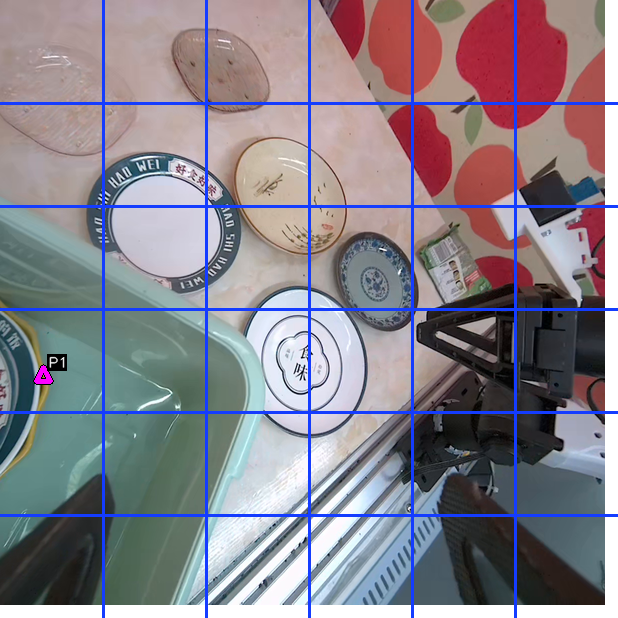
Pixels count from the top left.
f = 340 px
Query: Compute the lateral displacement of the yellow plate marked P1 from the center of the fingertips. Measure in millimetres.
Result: Left by 219 millimeters.
